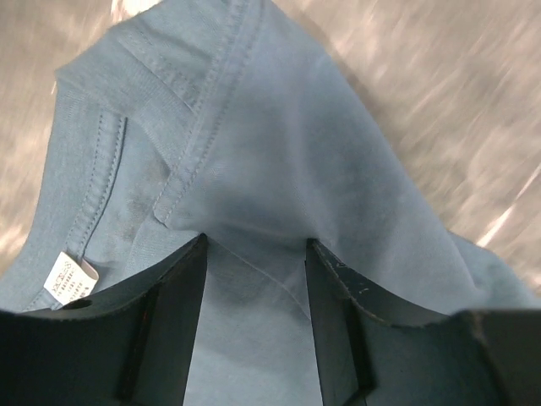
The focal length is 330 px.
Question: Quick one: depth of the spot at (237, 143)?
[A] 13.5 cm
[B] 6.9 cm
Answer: A

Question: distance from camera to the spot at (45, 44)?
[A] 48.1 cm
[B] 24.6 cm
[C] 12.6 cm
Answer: C

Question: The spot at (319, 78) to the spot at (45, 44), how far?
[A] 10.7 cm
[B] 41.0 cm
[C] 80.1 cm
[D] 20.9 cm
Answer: A

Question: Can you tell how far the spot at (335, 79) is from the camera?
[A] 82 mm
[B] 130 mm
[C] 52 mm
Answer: B

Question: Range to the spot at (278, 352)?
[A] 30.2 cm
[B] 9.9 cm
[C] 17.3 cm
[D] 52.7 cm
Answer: C

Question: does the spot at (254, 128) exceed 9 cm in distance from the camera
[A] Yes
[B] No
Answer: A

